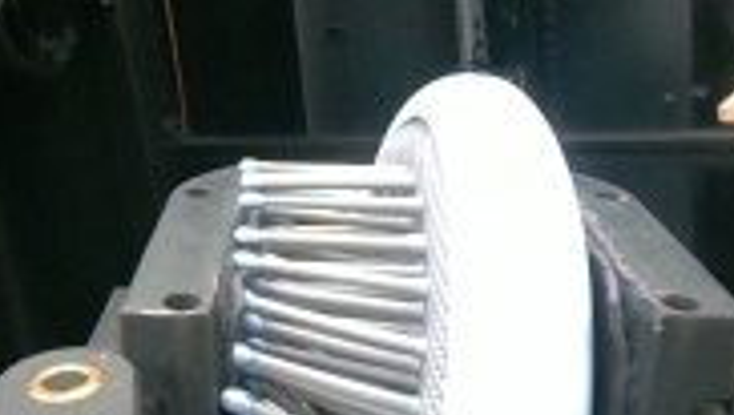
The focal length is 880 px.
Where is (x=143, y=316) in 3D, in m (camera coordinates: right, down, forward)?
(-0.020, 0.010, 0.077)

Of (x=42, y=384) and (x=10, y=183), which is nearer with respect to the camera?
(x=42, y=384)

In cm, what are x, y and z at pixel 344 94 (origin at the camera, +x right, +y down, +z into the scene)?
(-3.9, -19.2, 150.1)

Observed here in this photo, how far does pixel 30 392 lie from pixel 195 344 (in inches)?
0.57

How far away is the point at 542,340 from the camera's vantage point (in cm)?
8.0

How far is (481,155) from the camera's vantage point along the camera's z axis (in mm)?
92

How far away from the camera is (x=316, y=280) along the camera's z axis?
3.88 inches

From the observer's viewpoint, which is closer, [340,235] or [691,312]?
[691,312]

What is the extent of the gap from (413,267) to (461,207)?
0.042ft

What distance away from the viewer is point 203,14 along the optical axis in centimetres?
141.6

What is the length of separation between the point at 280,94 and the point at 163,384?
1.351 meters

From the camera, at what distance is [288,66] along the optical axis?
1.390 metres

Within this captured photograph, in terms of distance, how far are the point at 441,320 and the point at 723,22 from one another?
1886mm

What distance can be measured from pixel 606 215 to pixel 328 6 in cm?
144.3

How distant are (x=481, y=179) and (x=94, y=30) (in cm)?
145.2

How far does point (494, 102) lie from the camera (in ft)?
0.331

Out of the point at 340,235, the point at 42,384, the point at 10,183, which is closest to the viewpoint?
the point at 42,384

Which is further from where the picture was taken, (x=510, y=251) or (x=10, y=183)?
(x=10, y=183)

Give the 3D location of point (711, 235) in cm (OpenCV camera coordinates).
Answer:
(61.4, 5.1, 159.2)

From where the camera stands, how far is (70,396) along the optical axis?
0.230 ft

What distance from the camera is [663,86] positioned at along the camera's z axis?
1503mm

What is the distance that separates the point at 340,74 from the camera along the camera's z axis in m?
1.499

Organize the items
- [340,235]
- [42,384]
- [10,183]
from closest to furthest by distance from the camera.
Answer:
[42,384] < [340,235] < [10,183]
